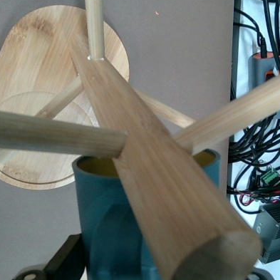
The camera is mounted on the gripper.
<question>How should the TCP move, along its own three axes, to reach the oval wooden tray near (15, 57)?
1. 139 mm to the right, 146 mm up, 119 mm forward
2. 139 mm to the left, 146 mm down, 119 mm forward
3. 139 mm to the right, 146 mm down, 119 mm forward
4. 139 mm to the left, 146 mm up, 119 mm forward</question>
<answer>4</answer>
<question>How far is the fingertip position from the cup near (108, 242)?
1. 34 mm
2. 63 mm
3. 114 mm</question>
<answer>2</answer>
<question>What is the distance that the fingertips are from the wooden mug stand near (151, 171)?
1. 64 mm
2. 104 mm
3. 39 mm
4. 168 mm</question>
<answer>2</answer>
